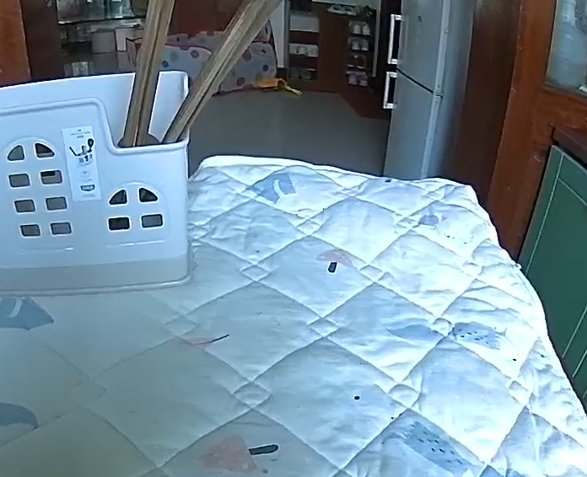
### quick q: the point at (56, 235) under 50 cm from the cam? Yes or no?
Yes.

### Give the depth of the point at (548, 160) relative to the camera.
121.1 cm.

### please estimate depth for the point at (56, 61)
118.8 cm.

### Judge whether the point at (17, 273) lies more than 60 cm away from the camera. Yes or no?
No.

